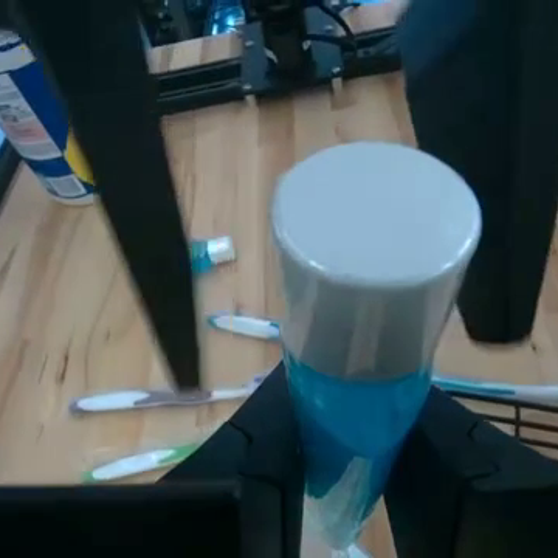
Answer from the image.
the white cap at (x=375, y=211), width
18 millimetres
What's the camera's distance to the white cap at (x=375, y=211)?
52 millimetres
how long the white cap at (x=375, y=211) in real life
27 millimetres
